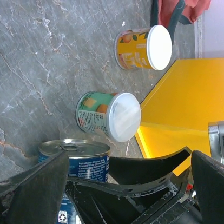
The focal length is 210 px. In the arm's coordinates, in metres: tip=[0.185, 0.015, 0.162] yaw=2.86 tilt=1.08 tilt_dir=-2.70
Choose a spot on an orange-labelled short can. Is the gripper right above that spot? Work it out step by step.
Orange-labelled short can: pixel (142, 48)
Going straight down, the gripper lands at: (15, 127)
Offset right in the image ≈ 0.172 m
Offset up in the image ≈ 0.094 m
Image right, in the arm's axes = (cos(yaw), sin(yaw)) = (cos(2.86), sin(2.86)) = (-0.961, 0.278)
Image up, in the arm's axes = (-sin(yaw), cos(yaw)) = (-0.278, -0.961)
Move = offset right × image right + offset up × image up = 0.172 × (-0.961, 0.278) + 0.094 × (-0.278, -0.961) = (-0.191, -0.043) m
Goal = tip + move = (0.185, 0.015) + (-0.191, -0.043) = (-0.006, -0.028) m
Distance to move = √((-0.191)² + (-0.043)²) = 0.196 m
Lined up (within 0.02 m)? 0.196 ≥ 0.02, so no
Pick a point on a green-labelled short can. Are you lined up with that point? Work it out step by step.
Green-labelled short can: pixel (110, 116)
Going straight down, the gripper lands at: (15, 127)
Offset right in the image ≈ 0.084 m
Offset up in the image ≈ 0.007 m
Image right, in the arm's axes = (cos(yaw), sin(yaw)) = (cos(2.86), sin(2.86)) = (-0.961, 0.278)
Image up, in the arm's axes = (-sin(yaw), cos(yaw)) = (-0.278, -0.961)
Move = offset right × image right + offset up × image up = 0.084 × (-0.961, 0.278) + 0.007 × (-0.278, -0.961) = (-0.083, 0.017) m
Goal = tip + move = (0.185, 0.015) + (-0.083, 0.017) = (0.102, 0.032) m
Distance to move = √((-0.083)² + 0.017²) = 0.085 m
Lined up (within 0.02 m)? 0.085 ≥ 0.02, so no
